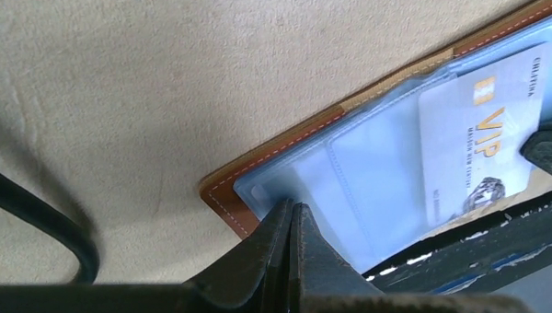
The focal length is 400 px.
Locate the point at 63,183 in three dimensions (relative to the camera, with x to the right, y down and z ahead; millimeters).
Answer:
(-61, 8, 120)

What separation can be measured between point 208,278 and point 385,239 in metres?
0.126

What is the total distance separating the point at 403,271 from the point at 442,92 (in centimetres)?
14.6

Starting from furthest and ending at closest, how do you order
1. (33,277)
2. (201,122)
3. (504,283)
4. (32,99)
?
(504,283) > (33,277) > (201,122) > (32,99)

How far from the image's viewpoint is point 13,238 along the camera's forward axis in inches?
5.04

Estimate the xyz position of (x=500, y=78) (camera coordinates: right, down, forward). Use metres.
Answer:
(0.083, -0.029, 0.138)

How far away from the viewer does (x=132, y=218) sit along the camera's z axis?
0.457 ft

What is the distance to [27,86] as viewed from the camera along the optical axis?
0.322ft

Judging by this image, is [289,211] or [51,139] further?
[289,211]

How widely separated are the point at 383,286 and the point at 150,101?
0.645ft

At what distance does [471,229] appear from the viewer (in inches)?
9.81

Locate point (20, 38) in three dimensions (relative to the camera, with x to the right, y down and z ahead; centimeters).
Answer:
(-5.6, -2.6, 9.1)

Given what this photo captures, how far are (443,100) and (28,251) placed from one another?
0.487 ft

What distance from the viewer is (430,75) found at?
132mm

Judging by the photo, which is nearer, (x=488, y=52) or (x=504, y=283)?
(x=488, y=52)

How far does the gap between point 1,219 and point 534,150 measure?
199 millimetres

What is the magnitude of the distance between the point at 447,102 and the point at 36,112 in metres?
0.128

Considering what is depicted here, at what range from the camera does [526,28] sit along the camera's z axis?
13.0 cm

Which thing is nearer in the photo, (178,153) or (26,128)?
(26,128)

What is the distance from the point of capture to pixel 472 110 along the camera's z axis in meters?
0.145

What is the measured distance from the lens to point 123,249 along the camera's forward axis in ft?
0.486

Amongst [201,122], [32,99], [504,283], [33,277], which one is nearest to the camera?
[32,99]

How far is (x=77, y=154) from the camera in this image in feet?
0.378
